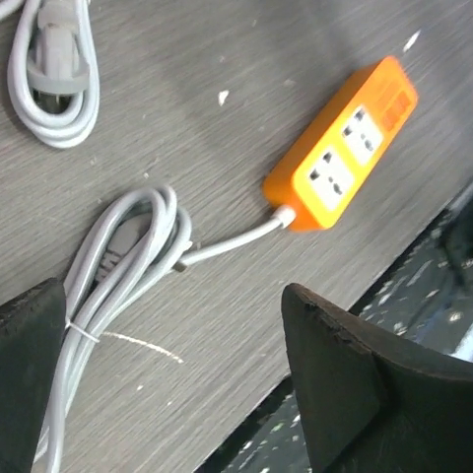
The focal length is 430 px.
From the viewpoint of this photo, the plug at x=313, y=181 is 28.5 cm away.
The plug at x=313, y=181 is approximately 5.6 cm in width.
